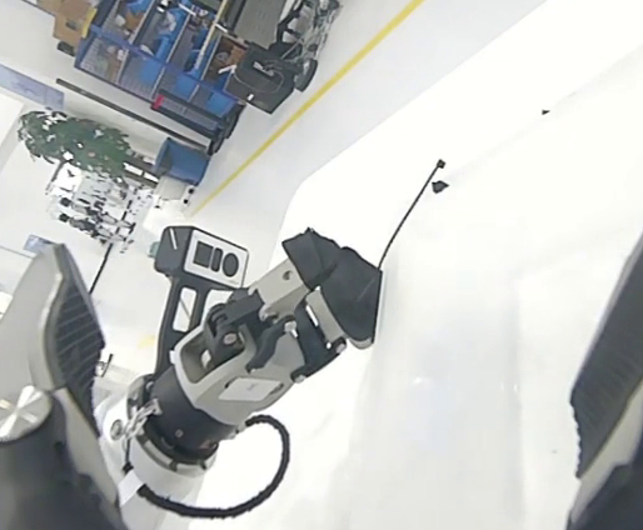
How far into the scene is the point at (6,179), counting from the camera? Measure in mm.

6877 millimeters

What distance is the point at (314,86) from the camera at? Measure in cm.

359.7 centimeters

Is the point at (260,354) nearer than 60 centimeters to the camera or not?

Yes

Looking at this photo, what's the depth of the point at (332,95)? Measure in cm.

320.3 centimeters

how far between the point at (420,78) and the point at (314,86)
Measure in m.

1.479 meters

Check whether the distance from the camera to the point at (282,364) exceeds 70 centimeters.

No

